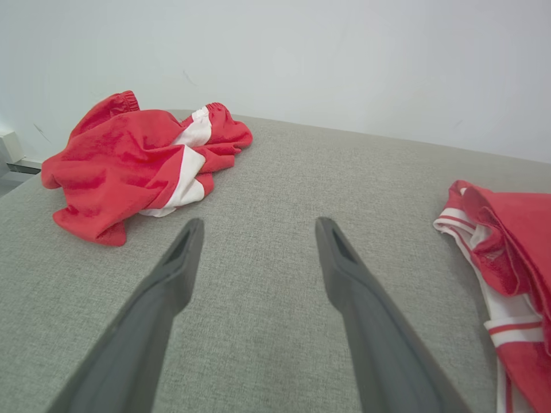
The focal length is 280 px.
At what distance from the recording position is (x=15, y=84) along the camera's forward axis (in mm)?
674

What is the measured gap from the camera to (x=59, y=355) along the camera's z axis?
15.0cm

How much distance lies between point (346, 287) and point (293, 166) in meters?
0.253

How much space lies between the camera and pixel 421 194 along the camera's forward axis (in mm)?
295

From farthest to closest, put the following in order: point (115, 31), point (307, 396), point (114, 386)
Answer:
point (115, 31), point (307, 396), point (114, 386)

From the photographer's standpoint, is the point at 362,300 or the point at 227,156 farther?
the point at 227,156

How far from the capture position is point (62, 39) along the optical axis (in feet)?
1.978

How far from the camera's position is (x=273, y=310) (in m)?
0.183

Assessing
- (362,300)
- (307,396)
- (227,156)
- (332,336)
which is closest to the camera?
(362,300)

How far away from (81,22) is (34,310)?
0.687 m

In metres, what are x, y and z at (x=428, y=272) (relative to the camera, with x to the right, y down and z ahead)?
(0.116, 0.050, 0.214)

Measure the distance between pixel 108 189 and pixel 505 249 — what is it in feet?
0.942

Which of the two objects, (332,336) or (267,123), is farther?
(267,123)

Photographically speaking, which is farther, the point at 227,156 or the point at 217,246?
the point at 227,156

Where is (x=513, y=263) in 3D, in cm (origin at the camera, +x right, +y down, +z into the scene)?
(15.6, 3.7, 18.5)

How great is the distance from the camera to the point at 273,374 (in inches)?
6.14

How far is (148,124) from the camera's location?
0.270 m

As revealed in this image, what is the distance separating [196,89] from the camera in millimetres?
627

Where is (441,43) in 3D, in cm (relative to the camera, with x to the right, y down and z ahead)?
(30.4, -30.0, 52.8)

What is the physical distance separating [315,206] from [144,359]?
21.6cm

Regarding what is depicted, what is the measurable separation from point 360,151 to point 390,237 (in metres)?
0.168

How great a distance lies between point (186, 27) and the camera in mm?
564

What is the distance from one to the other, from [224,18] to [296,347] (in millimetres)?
608
